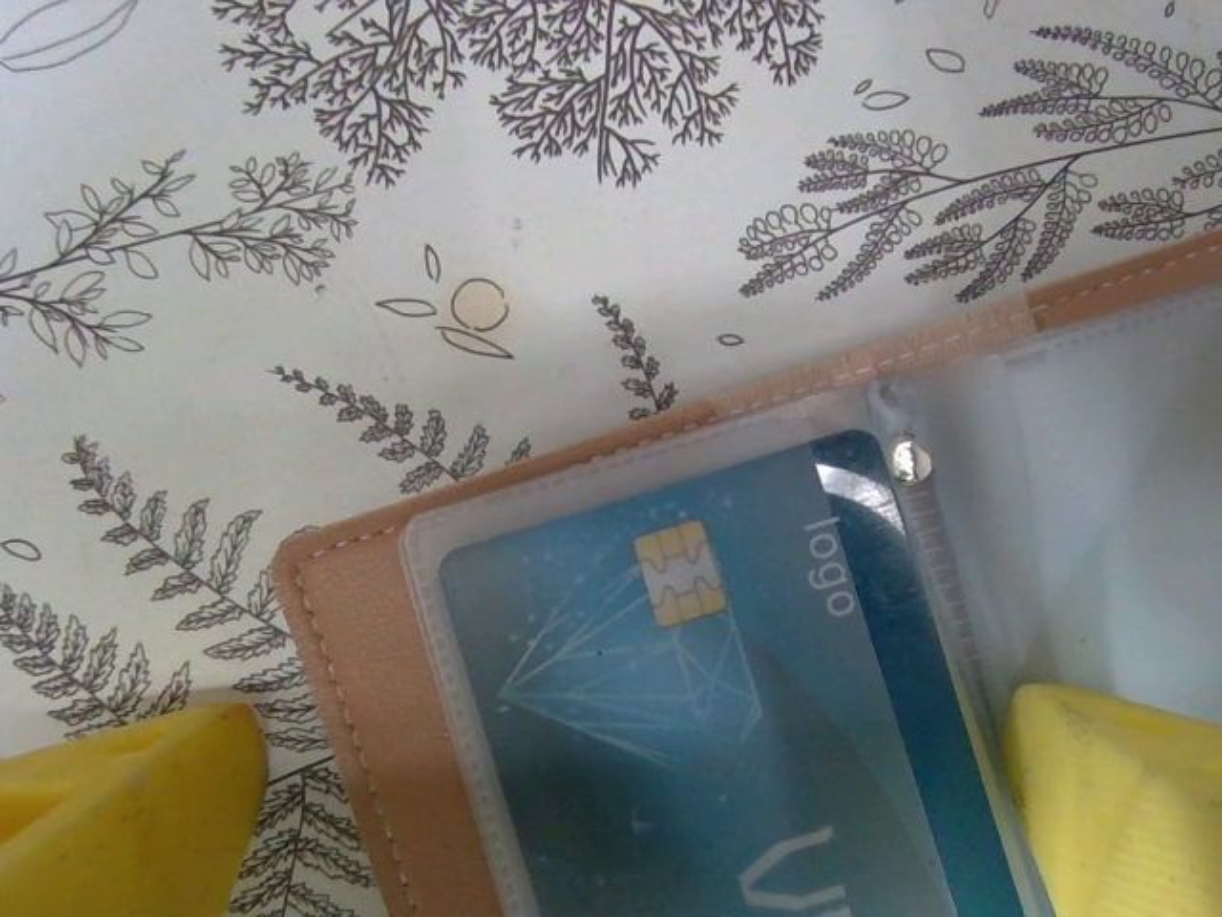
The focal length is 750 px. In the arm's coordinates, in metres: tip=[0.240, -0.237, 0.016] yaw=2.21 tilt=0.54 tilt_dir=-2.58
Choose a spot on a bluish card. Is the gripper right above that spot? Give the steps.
Bluish card: at (718, 705)
Where the gripper would land: (631, 732)
Offset right in the image ≈ 0.009 m
Offset up in the image ≈ 0.004 m
Image right, in the arm's axes = (cos(yaw), sin(yaw)) = (cos(2.21), sin(2.21)) = (-0.597, 0.803)
Image up, in the arm's axes = (-sin(yaw), cos(yaw)) = (-0.803, -0.597)
Move = offset right · image right + offset up · image up = 0.009 · (-0.597, 0.803) + 0.004 · (-0.803, -0.597) = (-0.009, 0.005) m
Target = tip + move = (0.240, -0.237) + (-0.009, 0.005) = (0.231, -0.232) m
Length of the move = √((-0.009)² + 0.005²) = 0.010 m
Lined up (within 0.02 m)? 0.010 < 0.02, so yes
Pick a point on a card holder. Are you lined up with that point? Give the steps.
Card holder: at (371, 587)
Where the gripper would land: (631, 732)
Offset right in the image ≈ -0.034 m
Offset up in the image ≈ 0.018 m
Image right, in the arm's axes = (cos(yaw), sin(yaw)) = (cos(2.21), sin(2.21)) = (-0.597, 0.803)
Image up, in the arm's axes = (-sin(yaw), cos(yaw)) = (-0.803, -0.597)
Move = offset right · image right + offset up · image up = -0.034 · (-0.597, 0.803) + 0.018 · (-0.803, -0.597) = (0.006, -0.038) m
Target = tip + move = (0.240, -0.237) + (0.006, -0.038) = (0.246, -0.275) m
Length of the move = √(0.006² + (-0.038)²) = 0.038 m
Lined up (within 0.02 m)? 0.038 ≥ 0.02, so no
